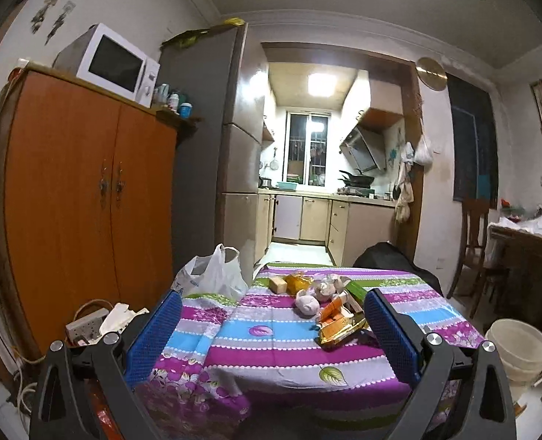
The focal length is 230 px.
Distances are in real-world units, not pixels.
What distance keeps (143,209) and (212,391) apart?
0.77 m

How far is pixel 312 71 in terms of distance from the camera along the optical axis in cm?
234.1

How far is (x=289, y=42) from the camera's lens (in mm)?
1499

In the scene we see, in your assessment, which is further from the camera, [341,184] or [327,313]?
[341,184]

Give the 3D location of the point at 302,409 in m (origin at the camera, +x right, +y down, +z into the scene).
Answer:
(0.046, 0.280, 0.246)

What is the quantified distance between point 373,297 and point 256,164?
149.0 cm

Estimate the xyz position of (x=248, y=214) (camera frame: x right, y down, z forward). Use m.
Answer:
(-0.143, -0.035, 1.471)

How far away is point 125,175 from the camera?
694mm

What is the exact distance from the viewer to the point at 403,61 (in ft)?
4.57

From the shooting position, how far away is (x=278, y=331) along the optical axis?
39.5 cm

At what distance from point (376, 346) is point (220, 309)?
15.19 inches

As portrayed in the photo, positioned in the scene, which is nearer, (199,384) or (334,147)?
(199,384)

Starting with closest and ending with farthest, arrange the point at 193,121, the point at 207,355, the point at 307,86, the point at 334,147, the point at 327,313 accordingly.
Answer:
the point at 207,355 → the point at 327,313 → the point at 193,121 → the point at 307,86 → the point at 334,147

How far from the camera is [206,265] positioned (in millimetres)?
943

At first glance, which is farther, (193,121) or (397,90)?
(397,90)

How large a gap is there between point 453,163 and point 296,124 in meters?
2.90

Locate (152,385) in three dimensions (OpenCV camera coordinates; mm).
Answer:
(-207, 285, 275)

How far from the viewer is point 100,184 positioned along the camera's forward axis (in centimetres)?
57.6

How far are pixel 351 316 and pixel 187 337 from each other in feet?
1.12

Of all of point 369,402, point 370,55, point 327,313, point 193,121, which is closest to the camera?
point 369,402

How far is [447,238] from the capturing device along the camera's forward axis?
152.4 centimetres

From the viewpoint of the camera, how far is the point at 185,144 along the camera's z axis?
3.530 feet

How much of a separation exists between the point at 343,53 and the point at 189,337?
2182 millimetres
